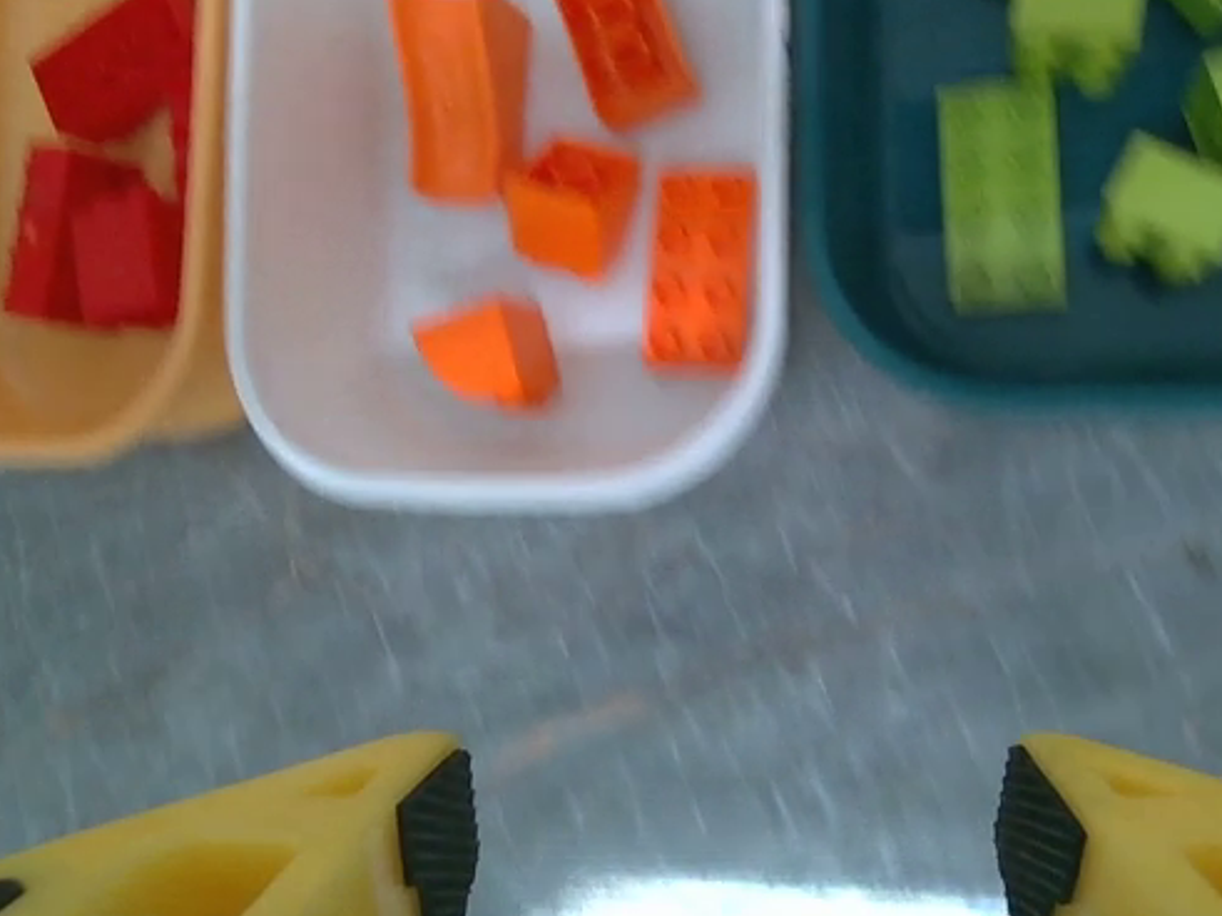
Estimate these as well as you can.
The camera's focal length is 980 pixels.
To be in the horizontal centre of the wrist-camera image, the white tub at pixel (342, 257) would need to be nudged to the right.
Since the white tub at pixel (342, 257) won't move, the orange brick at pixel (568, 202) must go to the left in the image to meet it.
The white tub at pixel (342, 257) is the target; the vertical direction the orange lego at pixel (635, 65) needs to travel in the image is down.
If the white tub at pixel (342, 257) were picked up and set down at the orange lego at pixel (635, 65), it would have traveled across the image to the right.
